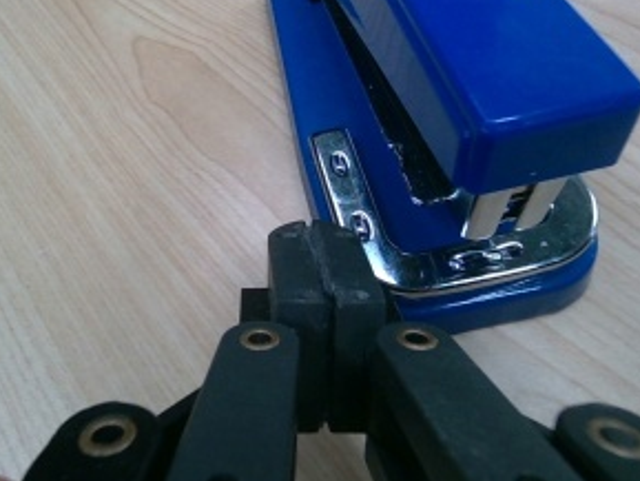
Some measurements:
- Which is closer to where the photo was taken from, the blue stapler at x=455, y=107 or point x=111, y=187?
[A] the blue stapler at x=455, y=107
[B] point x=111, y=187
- A
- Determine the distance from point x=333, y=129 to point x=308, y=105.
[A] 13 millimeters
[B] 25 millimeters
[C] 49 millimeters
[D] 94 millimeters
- A
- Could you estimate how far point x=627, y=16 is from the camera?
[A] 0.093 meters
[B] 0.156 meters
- B
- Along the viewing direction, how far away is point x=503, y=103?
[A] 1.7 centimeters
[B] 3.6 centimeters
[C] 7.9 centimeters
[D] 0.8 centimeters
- C
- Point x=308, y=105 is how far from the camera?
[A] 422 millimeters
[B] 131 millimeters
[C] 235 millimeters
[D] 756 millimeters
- B
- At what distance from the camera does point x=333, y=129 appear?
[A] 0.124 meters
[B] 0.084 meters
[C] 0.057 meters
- A
